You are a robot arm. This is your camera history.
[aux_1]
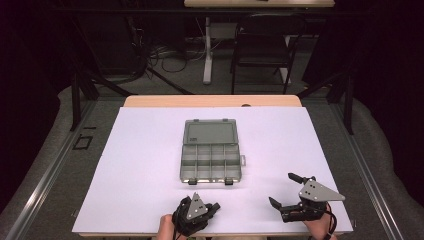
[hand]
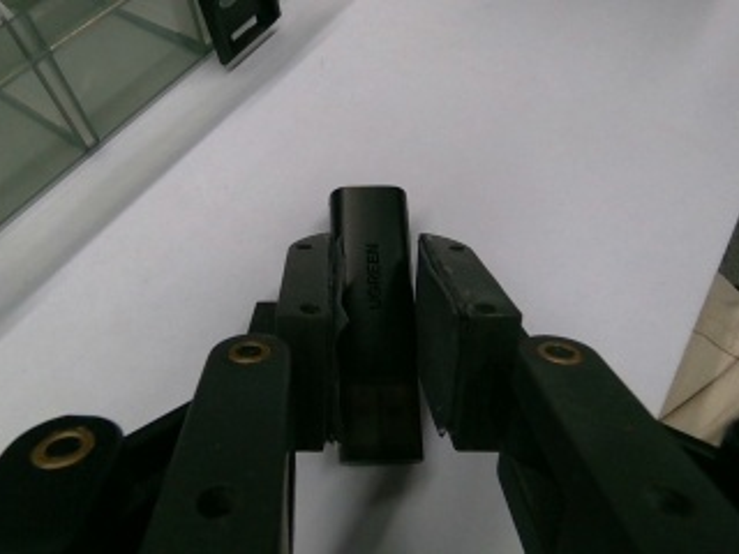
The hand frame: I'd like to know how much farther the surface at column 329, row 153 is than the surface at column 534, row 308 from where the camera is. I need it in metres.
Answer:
approx. 0.021 m
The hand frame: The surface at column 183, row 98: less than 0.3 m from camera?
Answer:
yes
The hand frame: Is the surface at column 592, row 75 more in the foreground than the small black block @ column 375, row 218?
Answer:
no
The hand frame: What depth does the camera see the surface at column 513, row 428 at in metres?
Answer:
approx. 0.076 m
